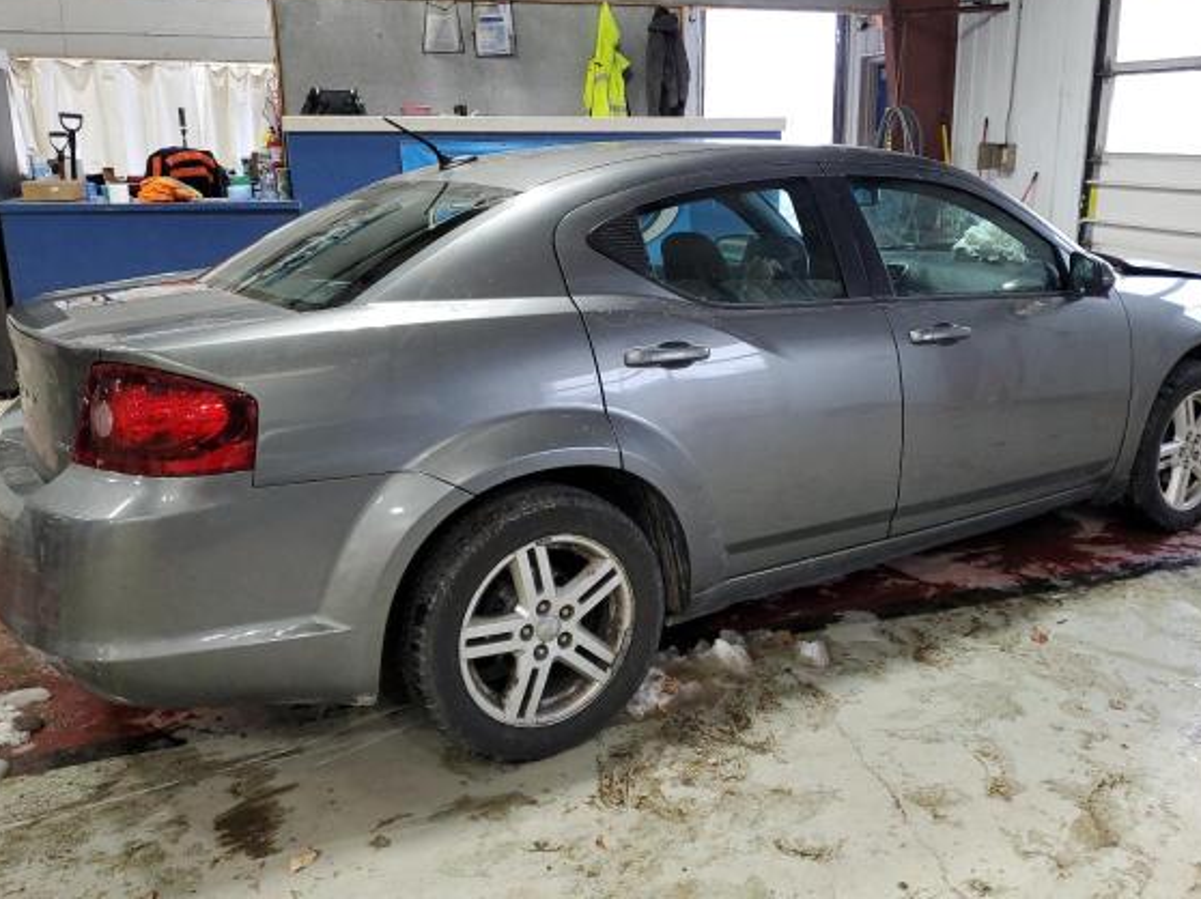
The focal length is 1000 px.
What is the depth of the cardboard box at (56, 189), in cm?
577.3
